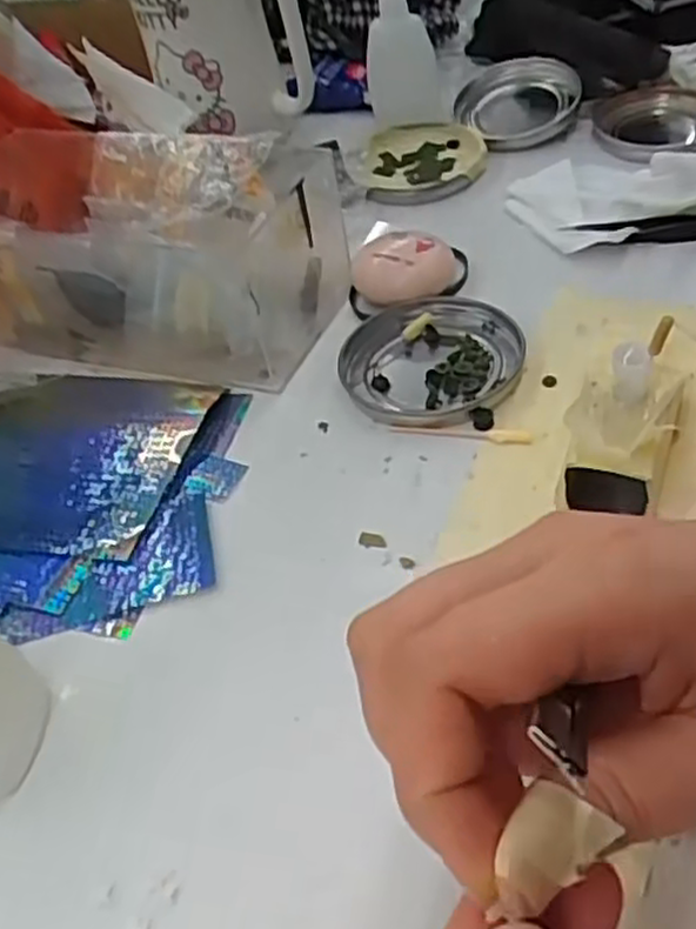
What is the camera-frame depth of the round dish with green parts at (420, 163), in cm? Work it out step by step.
Edges: (354, 172), (488, 159)
Actual size parallel to the image plane ≈ 7.9 cm
Size in pixels = √((488 − 354)² + (172 − 159)²) = 135 px
Focal length ≈ 860 px
Depth = focal length × actual size / size in pixels = 860 × 7.9 / 135 = 50.3 cm
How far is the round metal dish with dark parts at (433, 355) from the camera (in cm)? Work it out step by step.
Edges: (338, 359), (525, 359)
Actual size parallel to the image plane ≈ 8.2 cm
Size in pixels = 525 − 338 = 187 px
Depth = focal length × actual size / size in pixels = 860 × 8.2 / 187 = 37.7 cm
